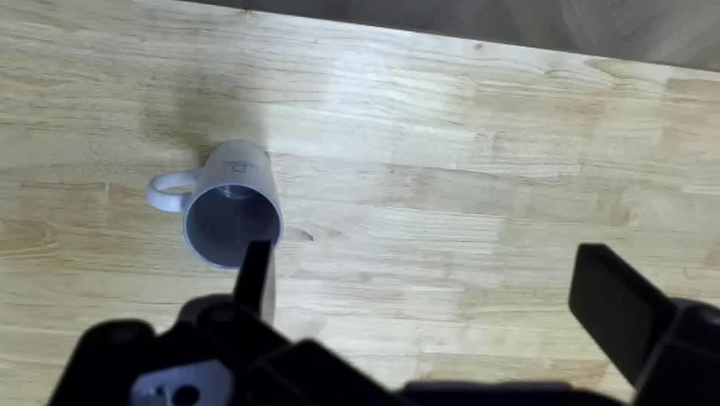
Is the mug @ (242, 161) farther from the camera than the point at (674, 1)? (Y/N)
N.
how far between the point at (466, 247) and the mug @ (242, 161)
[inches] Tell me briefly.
Around 11.8 inches.
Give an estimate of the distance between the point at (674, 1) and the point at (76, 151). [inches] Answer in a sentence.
I get 54.5 inches.
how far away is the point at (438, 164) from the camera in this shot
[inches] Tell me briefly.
Estimated at 24.2 inches.
